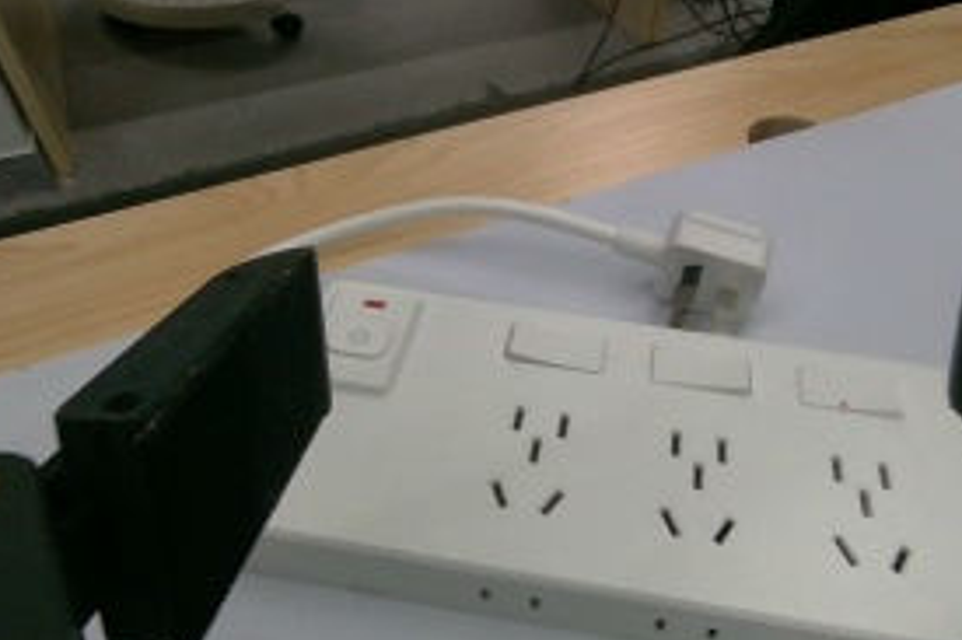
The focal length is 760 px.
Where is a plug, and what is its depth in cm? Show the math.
Location: (718, 250)
Edges: (657, 264), (760, 284)
Apparent span = √((760 − 657)² + (284 − 264)²) = 105 px
Real span ≈ 3.5 cm
Depth = focal length × real span ÷ apparent span = 760 × 3.5 ÷ 105 = 25.3 cm
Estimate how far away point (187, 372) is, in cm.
6.9
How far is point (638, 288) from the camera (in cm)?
28.7
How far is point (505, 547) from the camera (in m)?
0.186
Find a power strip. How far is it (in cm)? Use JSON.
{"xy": [683, 491], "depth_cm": 19.9}
